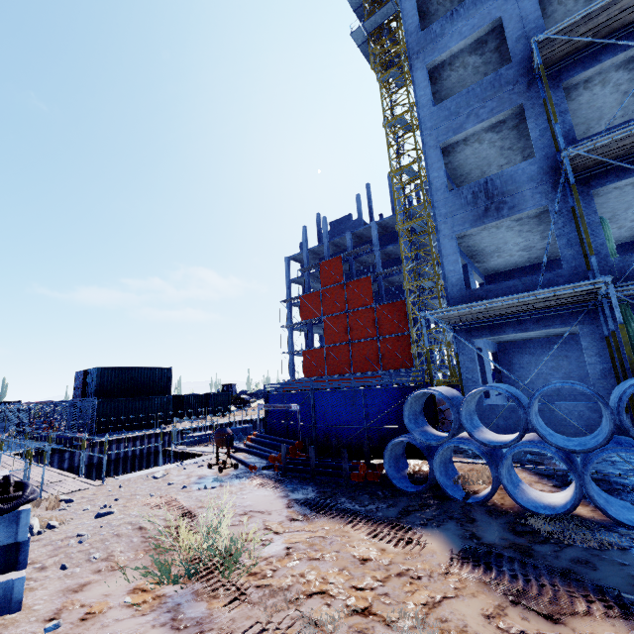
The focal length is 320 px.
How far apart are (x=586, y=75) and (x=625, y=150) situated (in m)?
3.53

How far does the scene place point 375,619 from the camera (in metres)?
3.49

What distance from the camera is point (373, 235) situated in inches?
1665

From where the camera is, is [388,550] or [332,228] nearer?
[388,550]

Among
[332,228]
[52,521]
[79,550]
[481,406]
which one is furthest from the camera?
[332,228]

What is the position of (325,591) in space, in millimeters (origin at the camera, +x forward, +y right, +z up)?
(3963, 105, -3437)

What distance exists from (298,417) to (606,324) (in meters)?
9.69

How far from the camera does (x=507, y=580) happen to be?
3.91 m

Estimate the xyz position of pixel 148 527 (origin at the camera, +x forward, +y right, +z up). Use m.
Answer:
(6.00, -3.20, -3.99)

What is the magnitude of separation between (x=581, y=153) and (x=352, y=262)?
35636mm

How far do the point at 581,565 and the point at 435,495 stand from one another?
9.21 ft

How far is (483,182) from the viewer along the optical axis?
38.0 ft

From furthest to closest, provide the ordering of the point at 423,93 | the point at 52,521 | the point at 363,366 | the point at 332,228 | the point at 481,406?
the point at 332,228 → the point at 363,366 → the point at 423,93 → the point at 481,406 → the point at 52,521

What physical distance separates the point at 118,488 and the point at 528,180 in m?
16.0

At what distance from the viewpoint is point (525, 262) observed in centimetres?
1673

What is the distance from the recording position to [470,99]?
1232cm

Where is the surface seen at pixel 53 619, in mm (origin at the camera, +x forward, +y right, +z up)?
(3787, -3142, -3616)

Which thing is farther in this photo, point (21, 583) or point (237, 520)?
point (237, 520)

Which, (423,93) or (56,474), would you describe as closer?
(56,474)

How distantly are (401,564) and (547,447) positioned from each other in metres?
3.36

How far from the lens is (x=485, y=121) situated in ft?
38.9

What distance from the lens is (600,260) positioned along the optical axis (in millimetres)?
9289

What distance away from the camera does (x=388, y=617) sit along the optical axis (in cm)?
350
